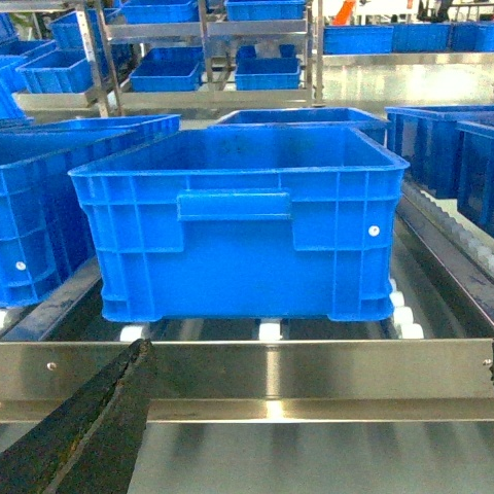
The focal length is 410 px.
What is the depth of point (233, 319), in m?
0.45
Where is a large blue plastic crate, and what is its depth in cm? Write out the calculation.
Position in the image: (218, 221)
Opposite edges: (91, 223), (392, 223)
Size in pixels = 392 - 91 = 301 px
True size ≈ 29.5 cm
Distance from the camera = focal length · true size / size in pixels = 410 · 29.5 / 301 = 40.2 cm
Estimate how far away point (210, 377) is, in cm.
38.3
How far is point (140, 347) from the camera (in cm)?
9.3
